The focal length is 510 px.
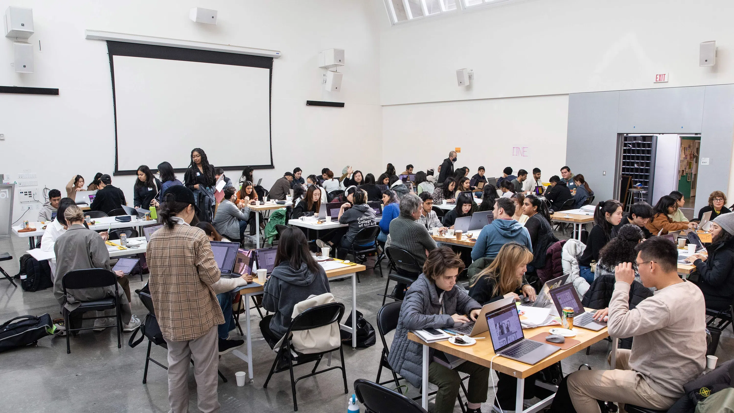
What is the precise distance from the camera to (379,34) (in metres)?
16.1

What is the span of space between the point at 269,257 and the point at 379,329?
147cm

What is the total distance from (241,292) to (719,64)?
33.5 feet

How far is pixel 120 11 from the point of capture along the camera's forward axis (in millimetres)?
11117

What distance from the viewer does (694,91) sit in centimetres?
1015

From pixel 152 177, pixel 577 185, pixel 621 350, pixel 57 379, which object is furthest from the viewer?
pixel 577 185

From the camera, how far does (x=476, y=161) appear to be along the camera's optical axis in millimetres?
13953

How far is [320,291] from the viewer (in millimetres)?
3965

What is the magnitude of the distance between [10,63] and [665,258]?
1157cm

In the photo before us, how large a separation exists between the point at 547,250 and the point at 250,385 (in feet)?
10.5

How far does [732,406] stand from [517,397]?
3.26 feet

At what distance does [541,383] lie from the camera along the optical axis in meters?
3.71

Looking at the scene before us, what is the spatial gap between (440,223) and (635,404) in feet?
14.8

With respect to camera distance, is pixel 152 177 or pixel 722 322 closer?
pixel 722 322

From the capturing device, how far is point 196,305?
10.7 feet

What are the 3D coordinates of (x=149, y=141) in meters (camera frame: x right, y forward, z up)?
(-5.02, 11.77, 1.49)

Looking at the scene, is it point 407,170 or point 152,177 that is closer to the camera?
point 152,177

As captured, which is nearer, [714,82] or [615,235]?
[615,235]

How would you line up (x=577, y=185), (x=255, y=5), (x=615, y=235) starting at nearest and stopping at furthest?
(x=615, y=235) < (x=577, y=185) < (x=255, y=5)

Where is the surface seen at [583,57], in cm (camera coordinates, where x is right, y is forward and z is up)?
(493, 1162, 338)

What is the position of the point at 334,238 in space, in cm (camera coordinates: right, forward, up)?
(-49, 778, -48)

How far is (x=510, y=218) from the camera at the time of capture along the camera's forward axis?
17.3 feet

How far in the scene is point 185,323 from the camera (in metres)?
3.24
